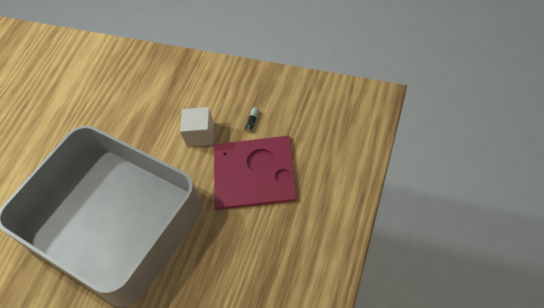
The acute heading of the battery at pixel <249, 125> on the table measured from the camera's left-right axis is 74°.
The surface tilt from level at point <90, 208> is 0°.
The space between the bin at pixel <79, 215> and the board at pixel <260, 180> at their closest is 2.2 centimeters.
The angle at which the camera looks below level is 57°.
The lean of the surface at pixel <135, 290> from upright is 0°.
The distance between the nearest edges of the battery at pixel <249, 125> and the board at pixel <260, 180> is 2.0 centimeters.
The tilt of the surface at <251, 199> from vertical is 89°.
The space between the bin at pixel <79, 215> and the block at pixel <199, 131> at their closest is 7.3 centimeters.
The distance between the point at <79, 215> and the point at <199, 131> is 25.7 centimeters.
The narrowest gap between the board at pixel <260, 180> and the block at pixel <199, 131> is 0.6 centimeters.
